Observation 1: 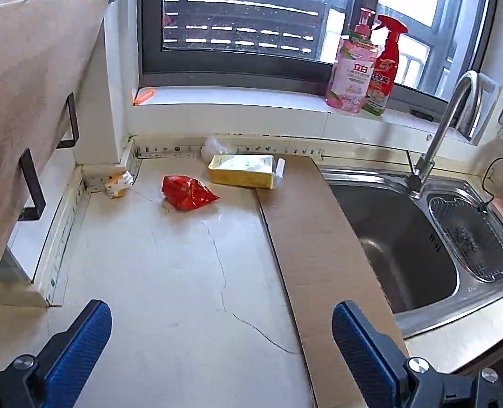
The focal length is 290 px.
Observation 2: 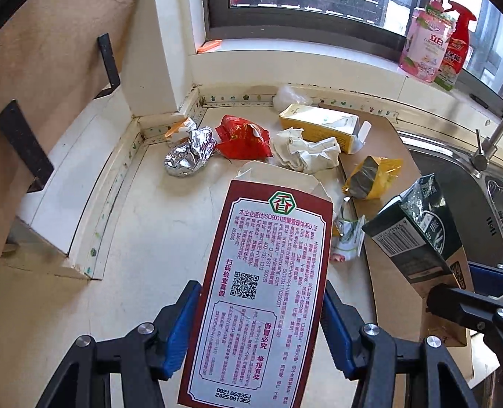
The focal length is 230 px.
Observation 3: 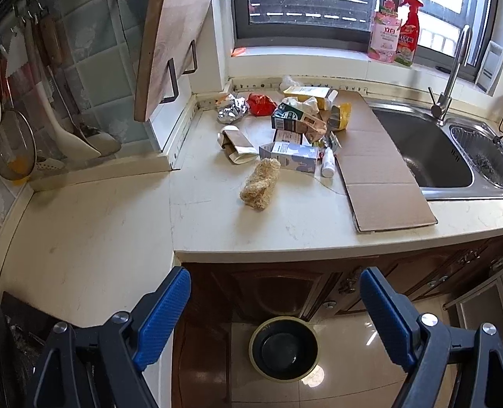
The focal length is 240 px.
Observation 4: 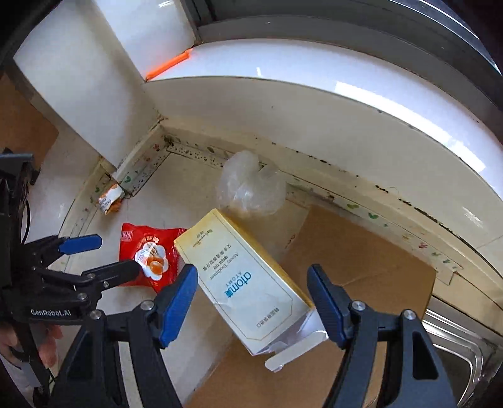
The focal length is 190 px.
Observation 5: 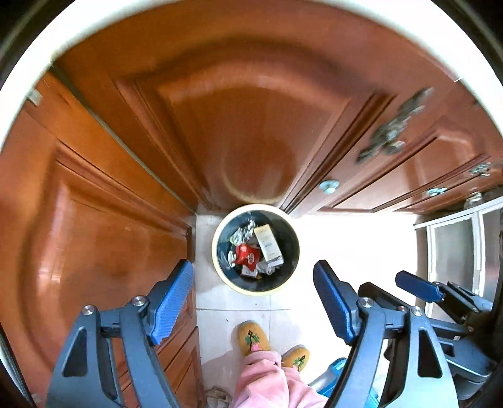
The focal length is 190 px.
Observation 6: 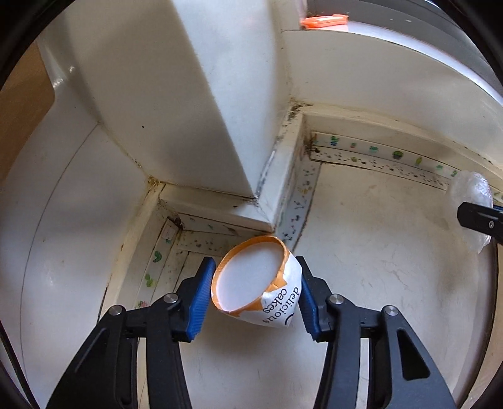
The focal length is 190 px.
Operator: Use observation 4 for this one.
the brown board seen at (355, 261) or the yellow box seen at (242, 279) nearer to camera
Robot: The yellow box.
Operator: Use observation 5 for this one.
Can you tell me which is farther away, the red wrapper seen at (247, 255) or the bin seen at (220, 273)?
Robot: The red wrapper.
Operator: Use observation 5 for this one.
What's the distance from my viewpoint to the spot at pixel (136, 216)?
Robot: Roughly 28.3 centimeters.
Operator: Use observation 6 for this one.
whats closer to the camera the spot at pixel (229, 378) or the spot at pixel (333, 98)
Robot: The spot at pixel (229, 378).
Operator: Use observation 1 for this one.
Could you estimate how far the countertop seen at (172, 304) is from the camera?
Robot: Roughly 35.1 centimeters.
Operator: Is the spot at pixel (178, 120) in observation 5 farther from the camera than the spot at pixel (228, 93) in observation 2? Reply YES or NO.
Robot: NO.
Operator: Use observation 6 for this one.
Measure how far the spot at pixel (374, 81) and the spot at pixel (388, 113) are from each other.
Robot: Roughly 2.7 centimeters.
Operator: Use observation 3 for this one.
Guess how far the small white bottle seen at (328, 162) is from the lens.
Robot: Roughly 41.9 centimeters.
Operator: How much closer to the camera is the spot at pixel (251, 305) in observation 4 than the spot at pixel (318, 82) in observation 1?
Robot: 59.0 centimeters.
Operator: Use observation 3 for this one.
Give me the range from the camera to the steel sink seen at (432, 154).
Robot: Roughly 61.9 centimeters.
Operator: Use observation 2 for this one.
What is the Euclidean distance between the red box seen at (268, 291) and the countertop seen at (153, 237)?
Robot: Roughly 20.8 centimeters.
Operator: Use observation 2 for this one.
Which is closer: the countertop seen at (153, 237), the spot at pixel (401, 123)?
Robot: The countertop seen at (153, 237).
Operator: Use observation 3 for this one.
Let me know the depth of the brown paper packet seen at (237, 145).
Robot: Roughly 45.5 centimeters.
